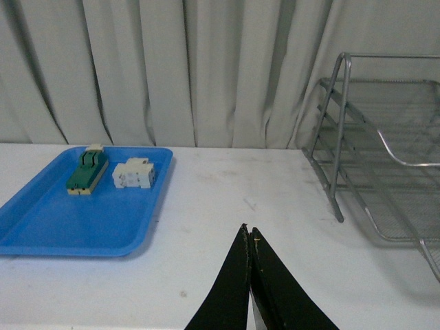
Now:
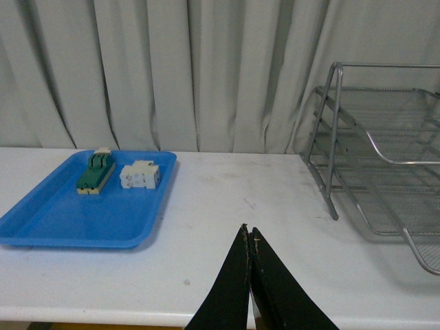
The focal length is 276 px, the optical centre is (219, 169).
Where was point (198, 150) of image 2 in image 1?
[195, 145]
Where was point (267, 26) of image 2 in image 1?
[268, 13]
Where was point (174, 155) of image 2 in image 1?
[171, 152]
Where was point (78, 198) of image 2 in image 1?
[68, 199]
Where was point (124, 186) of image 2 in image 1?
[117, 186]
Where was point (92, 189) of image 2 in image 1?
[83, 189]
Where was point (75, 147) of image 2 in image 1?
[67, 142]
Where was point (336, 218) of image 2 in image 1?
[341, 221]
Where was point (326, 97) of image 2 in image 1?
[332, 90]
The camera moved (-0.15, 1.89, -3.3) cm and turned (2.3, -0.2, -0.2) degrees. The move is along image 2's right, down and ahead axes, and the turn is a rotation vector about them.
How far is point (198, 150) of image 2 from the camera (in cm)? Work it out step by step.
Match in image 1: (195, 145)
Lens distortion: small
Without the rotation = (195, 145) rotated by (-2.3, 0.2, 0.2) degrees = (196, 156)
Disparity in y = 156 - 150 = 6 px, too small to triangulate
Estimated depth: about 75.7 cm
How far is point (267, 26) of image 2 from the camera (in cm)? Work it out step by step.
Match in image 1: (268, 13)
Lens distortion: small
Without the rotation = (268, 13) rotated by (-2.3, 0.2, 0.2) degrees = (268, 27)
Disparity in x = 268 - 267 = 1 px, too small to triangulate
Estimated depth: about 56.3 cm
